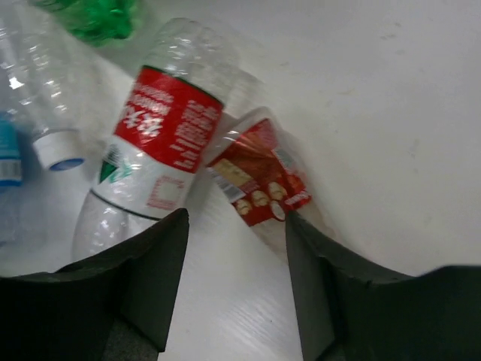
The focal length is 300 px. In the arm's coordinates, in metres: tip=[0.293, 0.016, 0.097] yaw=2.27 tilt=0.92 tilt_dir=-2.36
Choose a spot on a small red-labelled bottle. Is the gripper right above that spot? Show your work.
Small red-labelled bottle: pixel (259, 176)
Where the gripper would land: (246, 210)
Gap right in the picture ~ 0.010 m
Gap up in the picture ~ 0.021 m
Picture right, in the arm's axes = (cos(yaw), sin(yaw)) = (cos(2.27), sin(2.27)) = (-0.644, 0.765)
Picture up, in the arm's axes = (-sin(yaw), cos(yaw)) = (-0.765, -0.644)
Move = gap right * picture right + gap up * picture up = 0.010 * (-0.644, 0.765) + 0.021 * (-0.765, -0.644) = (-0.023, -0.006) m
Goal = tip + move = (0.293, 0.016) + (-0.023, -0.006) = (0.270, 0.010) m
Length of the move = sqrt((-0.023)**2 + (-0.006)**2) = 0.024 m
Lined up (within 0.02 m)? 0.024 >= 0.02, so no
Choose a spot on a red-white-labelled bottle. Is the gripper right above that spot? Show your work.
Red-white-labelled bottle: pixel (161, 121)
Where the gripper would land: (246, 210)
Gap right in the picture ~ -0.048 m
Gap up in the picture ~ 0.055 m
Picture right, in the arm's axes = (cos(yaw), sin(yaw)) = (cos(2.27), sin(2.27)) = (-0.644, 0.765)
Picture up, in the arm's axes = (-sin(yaw), cos(yaw)) = (-0.765, -0.644)
Move = gap right * picture right + gap up * picture up = -0.048 * (-0.644, 0.765) + 0.055 * (-0.765, -0.644) = (-0.011, -0.072) m
Goal = tip + move = (0.293, 0.016) + (-0.011, -0.072) = (0.282, -0.056) m
Length of the move = sqrt((-0.011)**2 + (-0.072)**2) = 0.073 m
Lined up (within 0.02 m)? 0.073 >= 0.02, so no
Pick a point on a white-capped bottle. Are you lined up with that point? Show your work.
White-capped bottle: pixel (58, 147)
Where the gripper would land: (246, 210)
Gap right in the picture ~ -0.133 m
Gap up in the picture ~ 0.044 m
Picture right, in the arm's axes = (cos(yaw), sin(yaw)) = (cos(2.27), sin(2.27)) = (-0.644, 0.765)
Picture up, in the arm's axes = (-sin(yaw), cos(yaw)) = (-0.765, -0.644)
Move = gap right * picture right + gap up * picture up = -0.133 * (-0.644, 0.765) + 0.044 * (-0.765, -0.644) = (0.052, -0.130) m
Goal = tip + move = (0.293, 0.016) + (0.052, -0.130) = (0.345, -0.114) m
Length of the move = sqrt(0.052**2 + (-0.130)**2) = 0.140 m
Lined up (within 0.02 m)? 0.140 >= 0.02, so no
